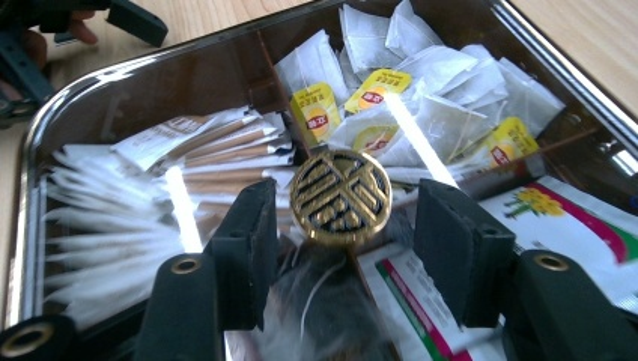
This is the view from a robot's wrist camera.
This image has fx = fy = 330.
Side to side, the width of the round brass knob is about 0.03 m.
The z-distance from the camera to the box is 0.17 m.
